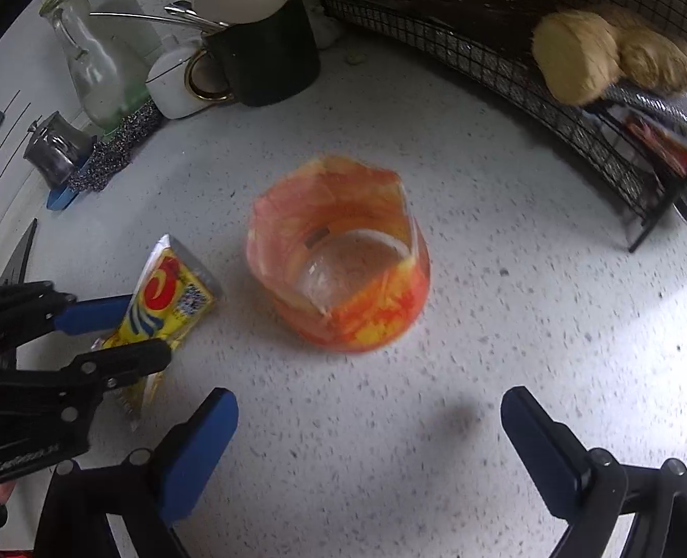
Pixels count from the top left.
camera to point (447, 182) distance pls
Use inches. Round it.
6
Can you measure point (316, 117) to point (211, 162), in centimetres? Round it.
8
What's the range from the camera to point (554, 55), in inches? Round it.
3
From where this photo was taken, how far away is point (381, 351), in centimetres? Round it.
13
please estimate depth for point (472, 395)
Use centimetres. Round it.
11
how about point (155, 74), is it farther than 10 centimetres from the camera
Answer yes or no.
yes
